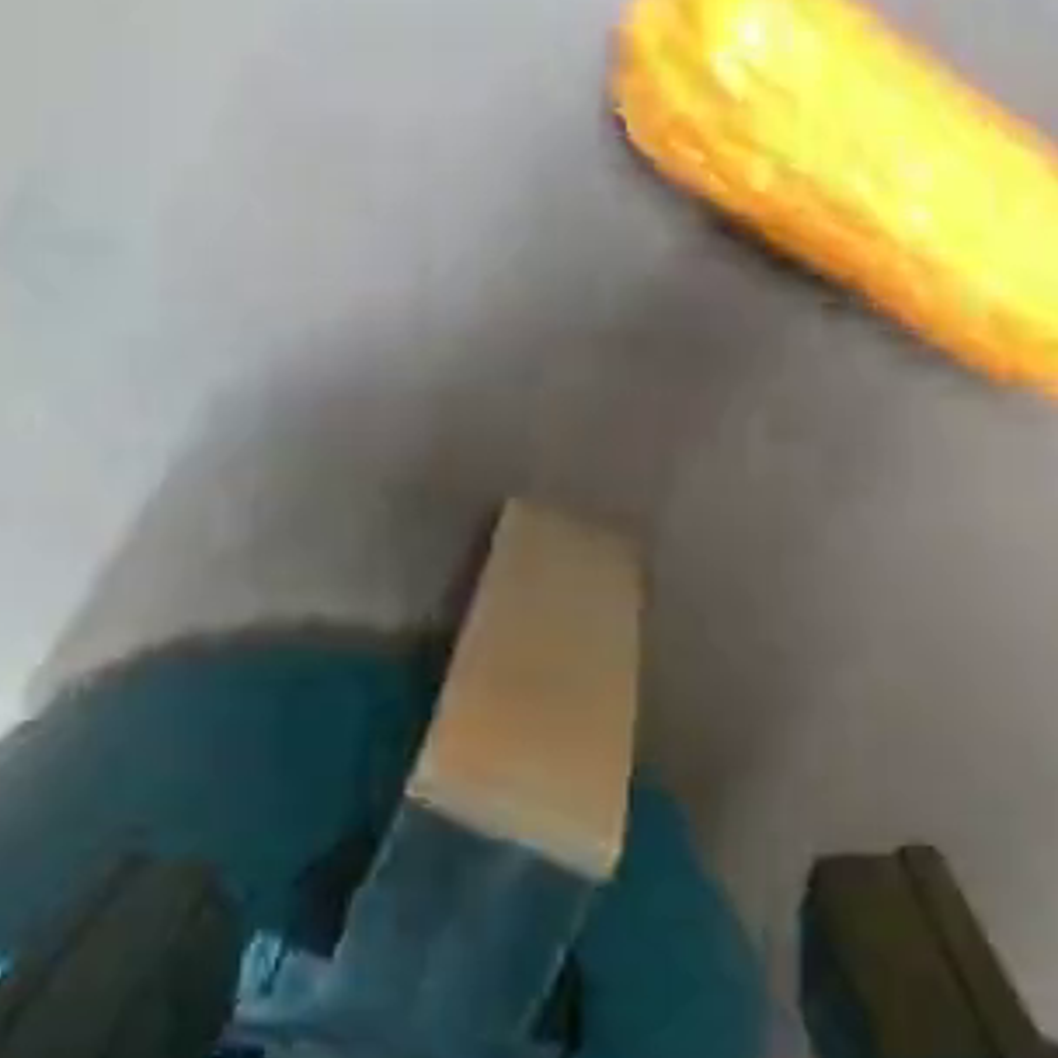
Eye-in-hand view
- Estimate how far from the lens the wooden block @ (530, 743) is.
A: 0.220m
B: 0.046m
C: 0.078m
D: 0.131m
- A
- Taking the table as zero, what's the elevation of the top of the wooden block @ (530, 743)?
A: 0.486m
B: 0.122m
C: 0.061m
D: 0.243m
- B
